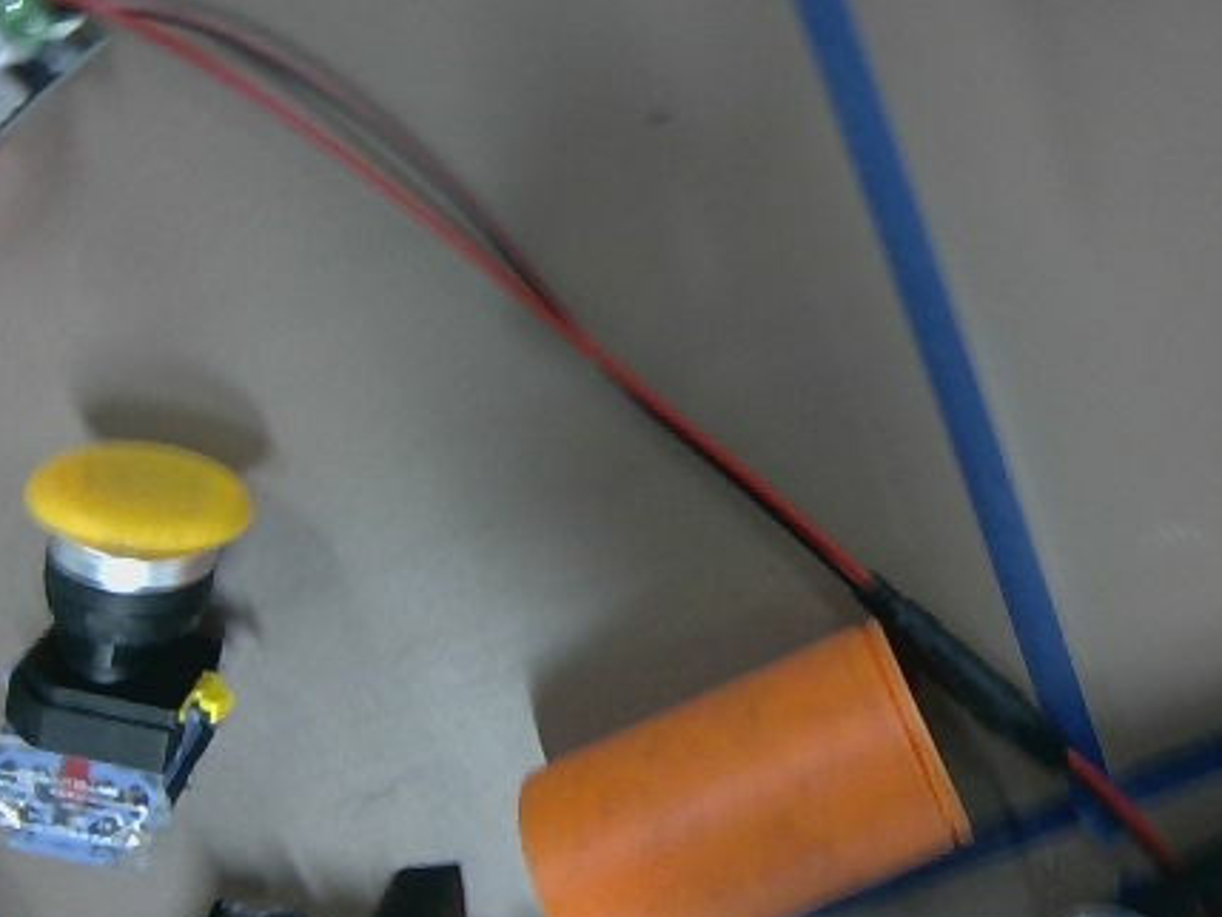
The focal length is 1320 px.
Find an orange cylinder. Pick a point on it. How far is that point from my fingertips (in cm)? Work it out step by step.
Where the fingertips would meet: pixel (859, 889), depth ≈ 16.0 cm
Orange cylinder: pixel (790, 787), depth ≈ 25.2 cm
Forward = object depth - fingertip depth = 25.2 - 16.0 = 9.2 cm
Right of the fingertips ≈ -0.6 cm
Down from the fingertips ≈ 1.4 cm
Straight-line distance = sqrt(forward^2 + right^2 + down^2) = sqrt(9.2^2 + (-0.6)^2 + 1.4^2) = 9.3 cm
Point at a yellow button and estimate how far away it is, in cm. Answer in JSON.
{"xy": [112, 496], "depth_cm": 23.7}
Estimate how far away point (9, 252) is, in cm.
25.2
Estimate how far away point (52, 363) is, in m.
0.259
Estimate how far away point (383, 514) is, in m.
0.272
